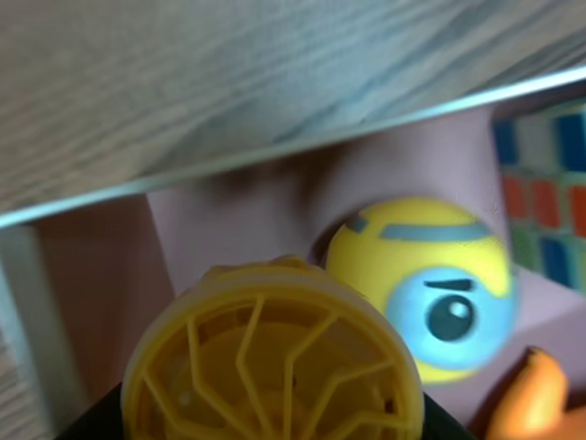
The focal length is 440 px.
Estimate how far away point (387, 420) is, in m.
0.069
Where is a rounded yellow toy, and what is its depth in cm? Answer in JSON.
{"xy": [270, 388], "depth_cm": 6.8}
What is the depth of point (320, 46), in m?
0.154
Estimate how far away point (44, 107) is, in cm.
16.2
